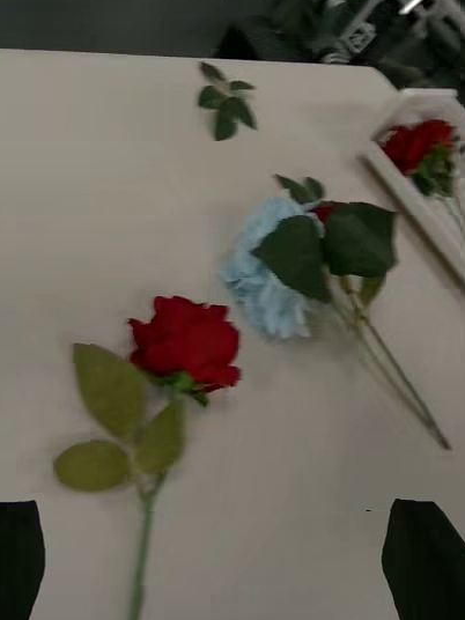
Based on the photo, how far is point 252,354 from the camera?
1.419 ft

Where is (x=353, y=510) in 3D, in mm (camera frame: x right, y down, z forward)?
(107, 177, 411)

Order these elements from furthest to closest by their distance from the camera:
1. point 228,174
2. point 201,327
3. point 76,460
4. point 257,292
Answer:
1. point 228,174
2. point 257,292
3. point 201,327
4. point 76,460

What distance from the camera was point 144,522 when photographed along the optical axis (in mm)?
309

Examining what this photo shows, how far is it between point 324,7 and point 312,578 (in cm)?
215.8

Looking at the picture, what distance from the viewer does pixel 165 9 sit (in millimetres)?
2288

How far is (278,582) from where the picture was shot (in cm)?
34.1

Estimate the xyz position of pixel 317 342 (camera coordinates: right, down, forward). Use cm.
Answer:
(9.0, 3.5, 49.0)

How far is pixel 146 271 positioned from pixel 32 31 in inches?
69.08

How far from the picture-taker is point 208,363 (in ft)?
1.090

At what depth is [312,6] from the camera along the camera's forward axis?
191.0 centimetres

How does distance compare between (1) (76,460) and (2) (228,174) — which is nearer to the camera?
(1) (76,460)

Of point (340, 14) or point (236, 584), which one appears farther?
point (340, 14)

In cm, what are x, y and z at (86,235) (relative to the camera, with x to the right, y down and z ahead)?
(-12.9, -6.6, 39.2)

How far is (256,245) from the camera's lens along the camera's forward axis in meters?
0.425

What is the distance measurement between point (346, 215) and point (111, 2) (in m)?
2.174

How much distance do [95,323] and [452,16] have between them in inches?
117.69

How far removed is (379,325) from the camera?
56.8 cm

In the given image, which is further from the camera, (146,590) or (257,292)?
(257,292)

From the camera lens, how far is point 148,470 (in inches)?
11.95

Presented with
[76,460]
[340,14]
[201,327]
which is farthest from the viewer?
[340,14]

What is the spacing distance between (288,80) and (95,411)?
68.7 cm

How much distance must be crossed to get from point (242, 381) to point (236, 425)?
0.042m
